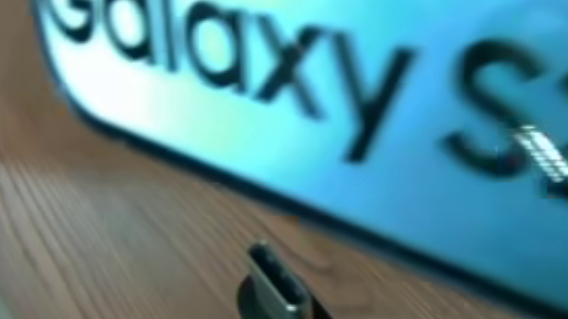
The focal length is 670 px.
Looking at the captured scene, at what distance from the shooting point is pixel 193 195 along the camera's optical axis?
0.549m

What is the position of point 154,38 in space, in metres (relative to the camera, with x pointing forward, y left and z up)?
(0.060, 0.011, 0.011)

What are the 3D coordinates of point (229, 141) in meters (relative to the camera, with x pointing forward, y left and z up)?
(0.058, 0.005, 0.001)

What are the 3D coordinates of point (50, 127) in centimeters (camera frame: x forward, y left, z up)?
(69.0, 23.2, 3.1)

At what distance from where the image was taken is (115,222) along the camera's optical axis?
0.600 m

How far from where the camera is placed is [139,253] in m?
0.573

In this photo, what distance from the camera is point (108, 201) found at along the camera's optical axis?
2.009ft

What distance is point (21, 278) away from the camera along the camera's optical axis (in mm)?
667

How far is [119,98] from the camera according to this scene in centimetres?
6.6

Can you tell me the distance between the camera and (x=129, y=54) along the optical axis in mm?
63

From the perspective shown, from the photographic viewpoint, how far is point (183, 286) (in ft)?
1.755

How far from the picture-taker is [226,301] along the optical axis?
19.81 inches

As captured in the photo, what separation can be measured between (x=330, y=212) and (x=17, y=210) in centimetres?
69.9
